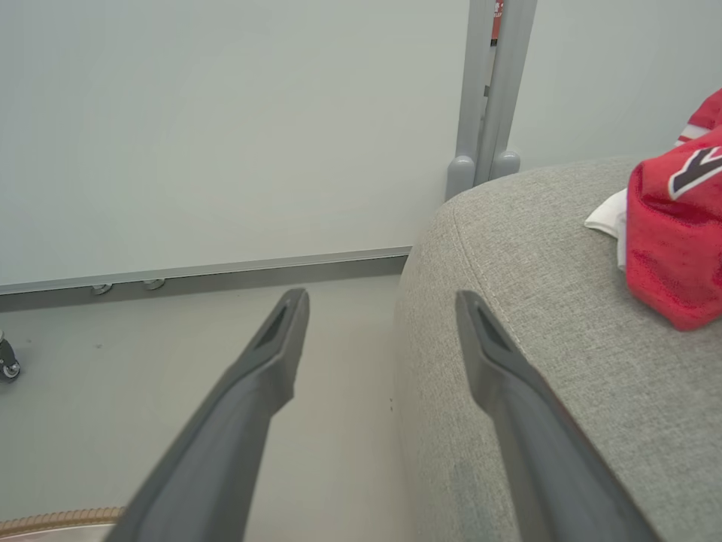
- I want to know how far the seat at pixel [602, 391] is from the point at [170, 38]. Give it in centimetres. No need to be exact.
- About 53 centimeters
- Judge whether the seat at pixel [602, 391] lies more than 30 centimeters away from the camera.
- No
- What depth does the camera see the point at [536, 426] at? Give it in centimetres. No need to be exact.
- About 7 centimeters
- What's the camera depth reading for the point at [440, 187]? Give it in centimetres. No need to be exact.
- About 57 centimeters
